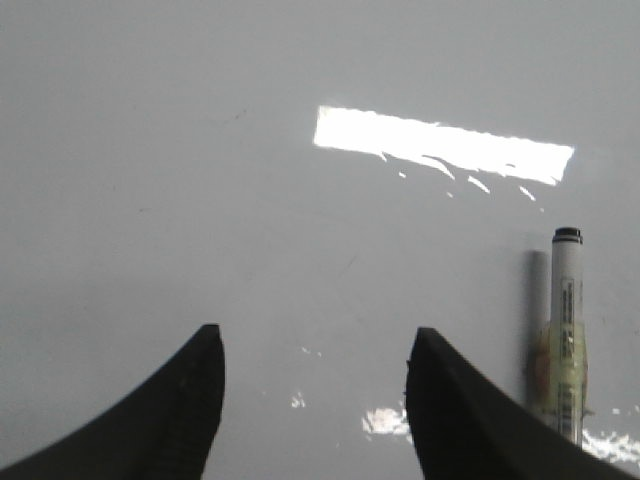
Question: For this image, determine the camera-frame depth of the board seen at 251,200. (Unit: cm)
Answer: 26.0 cm

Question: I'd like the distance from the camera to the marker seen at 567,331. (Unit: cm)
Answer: 25.4 cm

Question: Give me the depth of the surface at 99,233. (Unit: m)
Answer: 0.244 m

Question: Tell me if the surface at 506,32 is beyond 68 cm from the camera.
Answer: nope

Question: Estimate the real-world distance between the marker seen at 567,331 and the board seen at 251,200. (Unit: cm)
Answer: 17.6 cm

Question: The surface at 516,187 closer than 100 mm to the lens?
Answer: nope

